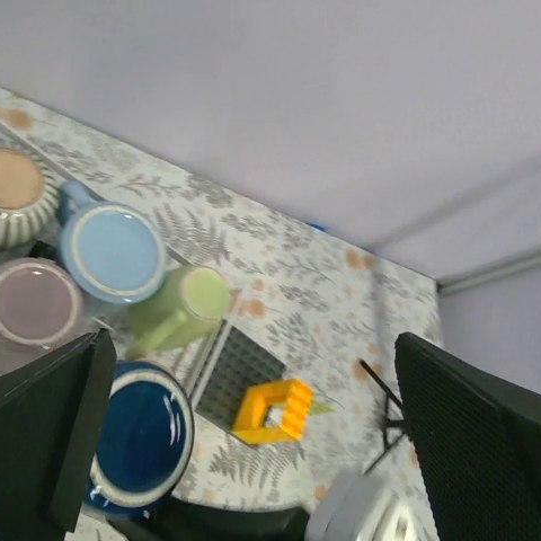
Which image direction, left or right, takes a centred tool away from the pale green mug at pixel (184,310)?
right
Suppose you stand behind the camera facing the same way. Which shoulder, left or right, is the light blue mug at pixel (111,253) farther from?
right
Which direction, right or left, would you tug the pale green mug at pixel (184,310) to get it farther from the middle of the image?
left
